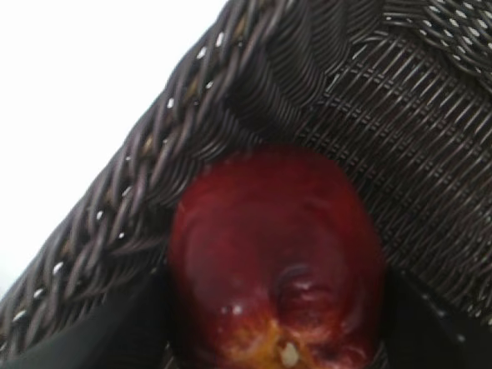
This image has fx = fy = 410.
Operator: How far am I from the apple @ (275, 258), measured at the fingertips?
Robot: 2.9 cm
